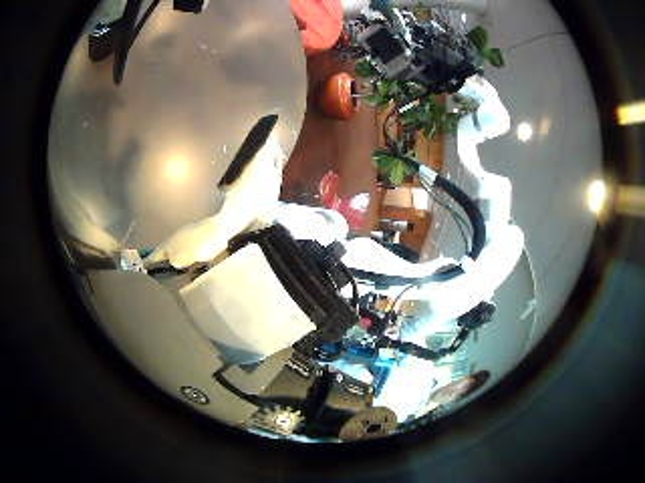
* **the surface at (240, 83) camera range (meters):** 0.34
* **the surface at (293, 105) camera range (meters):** 0.53
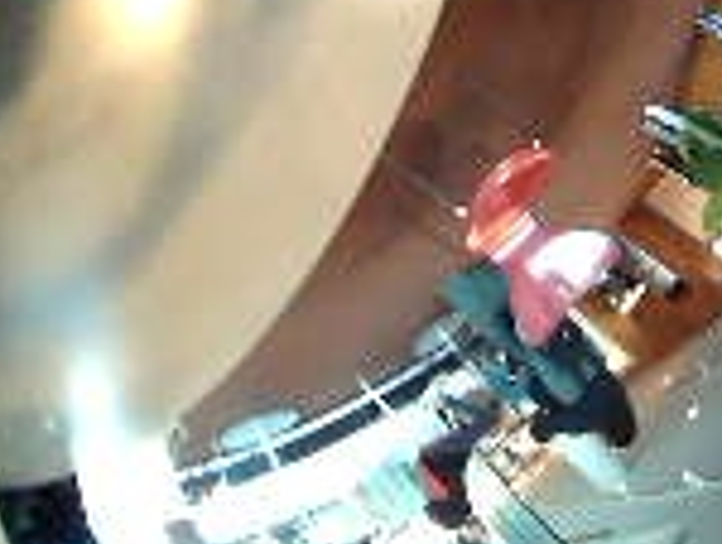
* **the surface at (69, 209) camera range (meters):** 0.09
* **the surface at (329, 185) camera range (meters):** 0.14
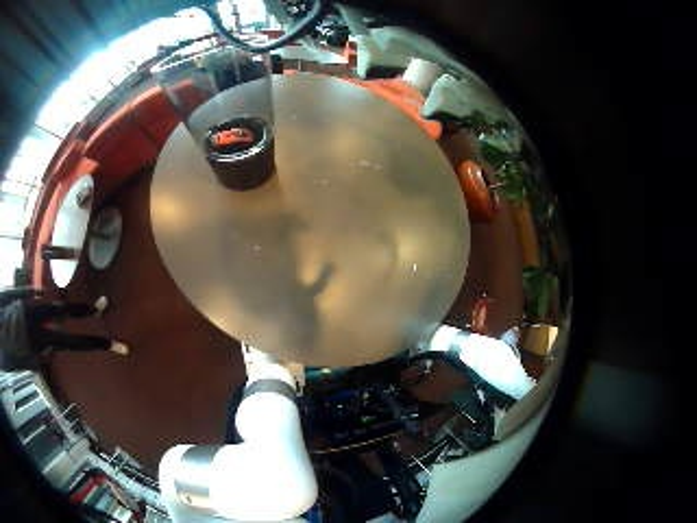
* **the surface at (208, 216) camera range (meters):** 0.28
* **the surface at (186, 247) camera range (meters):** 0.28
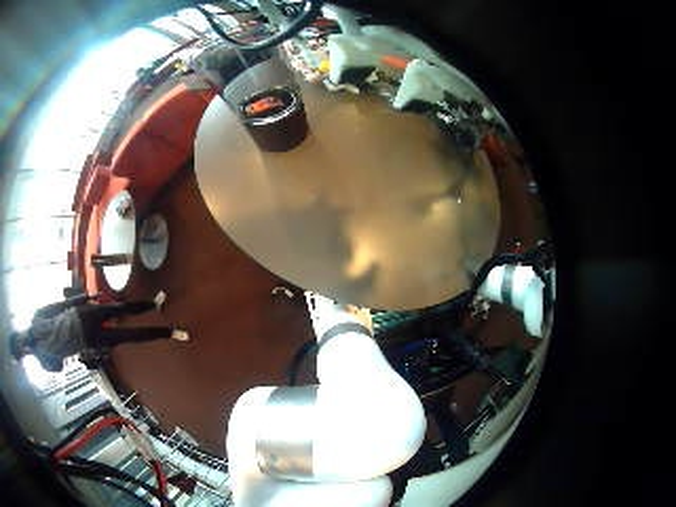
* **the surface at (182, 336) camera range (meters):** 1.47
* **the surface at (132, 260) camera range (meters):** 1.00
